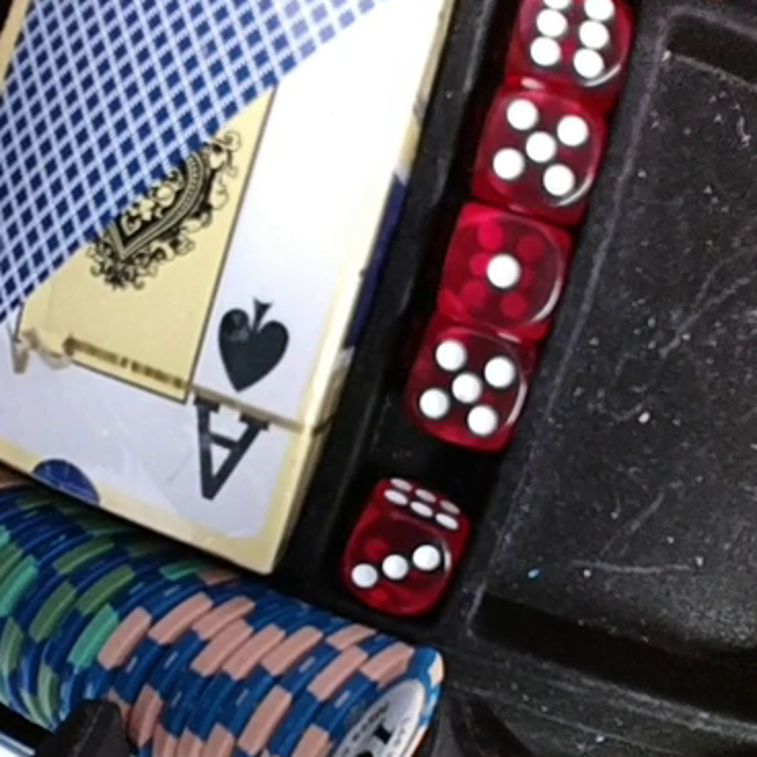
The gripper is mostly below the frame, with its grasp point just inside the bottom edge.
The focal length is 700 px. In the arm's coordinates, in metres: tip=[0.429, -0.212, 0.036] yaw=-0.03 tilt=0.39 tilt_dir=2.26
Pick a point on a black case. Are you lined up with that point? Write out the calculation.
Black case: at (688, 630)
Going straight down, the gripper lands at: (284, 734)
Offset right in the picture ≈ 0.065 m
Offset up in the picture ≈ 0.008 m
Picture right, in the arm's axes = (cos(yaw), sin(yaw)) = (cos(-0.03), sin(-0.03)) = (1.000, -0.030)
Picture up, in the arm's axes = (-sin(yaw), cos(yaw)) = (0.030, 1.000)
Move = offset right · picture right + offset up · picture up = 0.065 · (1.000, -0.030) + 0.008 · (0.030, 1.000) = (0.065, 0.006) m
New position = tip + move = (0.429, -0.212) + (0.065, 0.006) = (0.494, -0.206) m
Length of the move = √(0.065² + 0.006²) = 0.065 m
Lined up (within 0.02 m)? 0.065 ≥ 0.02, so no
